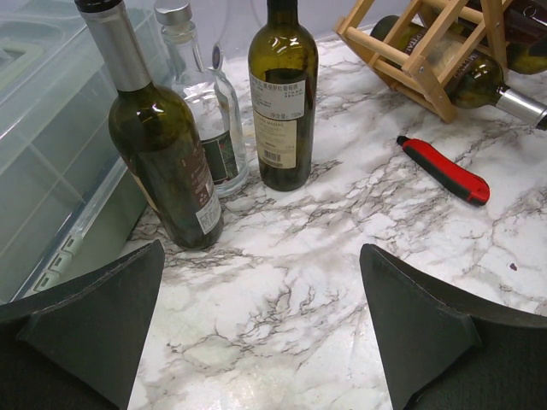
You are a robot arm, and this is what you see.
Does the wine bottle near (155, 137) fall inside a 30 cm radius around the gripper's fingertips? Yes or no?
yes
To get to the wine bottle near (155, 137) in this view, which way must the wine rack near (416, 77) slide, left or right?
left
